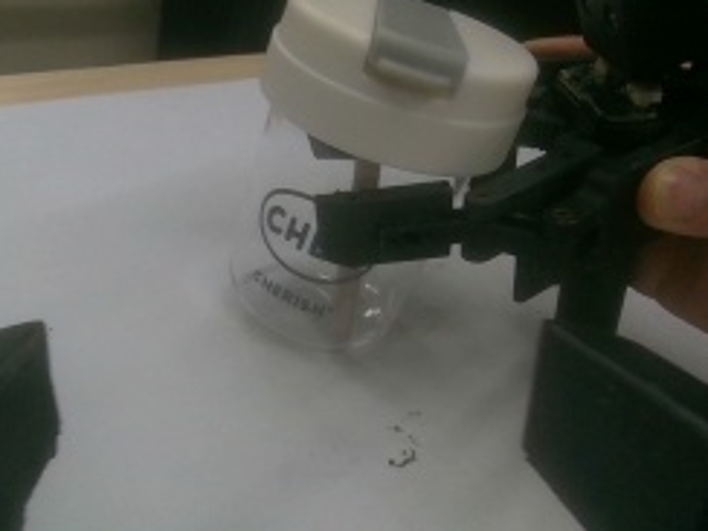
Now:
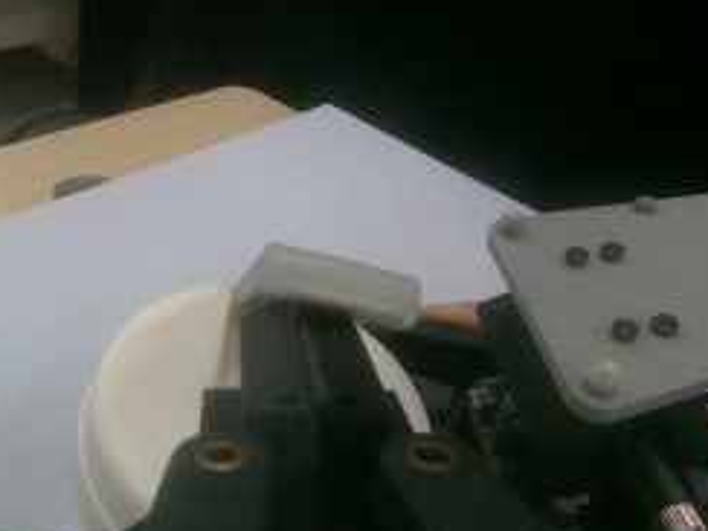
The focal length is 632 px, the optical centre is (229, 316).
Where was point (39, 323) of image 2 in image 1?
[167, 152]
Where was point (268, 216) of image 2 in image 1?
hidden
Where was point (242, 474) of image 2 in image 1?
on the gripper
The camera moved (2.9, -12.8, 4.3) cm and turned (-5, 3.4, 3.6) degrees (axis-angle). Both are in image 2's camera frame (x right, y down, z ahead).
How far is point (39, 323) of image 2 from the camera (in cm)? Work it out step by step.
Match in image 1: (167, 152)
Lens distortion: small
With the camera's turn undone = (167, 152) rotated by (5, -3.4, -3.6) degrees = (114, 96)
Disparity in y = 96 − 323 = -227 px
Pixels from centre = 96 − 316 = -220 px
Depth = (focal length × move down − pixels from centre × move ahead) ÷ disparity = (632 × (-12.8) − (-220) × 4.3) ÷ (-227) = (-8089.6 − (-946)) ÷ (-227) = -7143.6 ÷ (-227) = 31.5 cm
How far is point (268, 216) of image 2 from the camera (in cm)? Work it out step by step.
Match in image 1: hidden, so can't triangulate
Depth ≈ 41.7 cm
